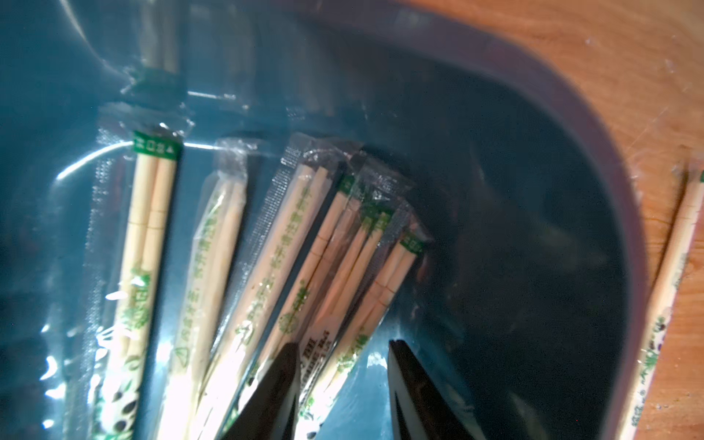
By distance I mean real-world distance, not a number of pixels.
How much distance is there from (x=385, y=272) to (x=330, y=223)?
28 mm

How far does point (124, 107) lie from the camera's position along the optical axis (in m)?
0.077

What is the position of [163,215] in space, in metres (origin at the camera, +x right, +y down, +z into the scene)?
(-0.061, 0.000, 0.082)

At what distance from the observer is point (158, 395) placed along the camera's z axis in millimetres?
90

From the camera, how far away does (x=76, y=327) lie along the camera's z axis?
8.3 centimetres

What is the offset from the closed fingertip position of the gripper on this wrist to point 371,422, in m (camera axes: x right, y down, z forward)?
(0.011, 0.037, 0.016)

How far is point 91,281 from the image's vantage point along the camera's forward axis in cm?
8.2

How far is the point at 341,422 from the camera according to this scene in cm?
10.9

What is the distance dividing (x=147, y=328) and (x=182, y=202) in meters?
0.044

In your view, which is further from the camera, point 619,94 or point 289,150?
point 619,94

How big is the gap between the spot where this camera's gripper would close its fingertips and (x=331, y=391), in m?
0.019

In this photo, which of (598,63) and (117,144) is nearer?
(117,144)

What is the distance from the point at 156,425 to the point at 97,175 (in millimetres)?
86

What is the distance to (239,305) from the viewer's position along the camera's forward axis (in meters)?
0.092

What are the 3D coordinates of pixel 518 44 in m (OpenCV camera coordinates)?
(0.073, -0.067, 0.103)

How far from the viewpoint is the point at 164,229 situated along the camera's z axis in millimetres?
84

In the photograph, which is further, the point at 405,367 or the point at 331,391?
the point at 331,391

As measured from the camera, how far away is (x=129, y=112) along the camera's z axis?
0.077 metres

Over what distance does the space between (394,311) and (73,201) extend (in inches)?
4.65

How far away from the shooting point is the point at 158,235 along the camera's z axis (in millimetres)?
82

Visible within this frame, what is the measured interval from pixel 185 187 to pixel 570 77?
165 mm

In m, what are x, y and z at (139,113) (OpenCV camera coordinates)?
(-0.065, -0.030, 0.078)

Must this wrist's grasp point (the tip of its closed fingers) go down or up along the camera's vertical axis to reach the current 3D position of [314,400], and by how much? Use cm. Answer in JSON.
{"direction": "down", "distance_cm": 2.1}

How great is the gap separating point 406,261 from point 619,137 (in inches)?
4.85

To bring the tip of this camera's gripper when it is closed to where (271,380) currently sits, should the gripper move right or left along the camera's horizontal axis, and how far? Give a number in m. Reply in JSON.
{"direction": "left", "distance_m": 0.023}
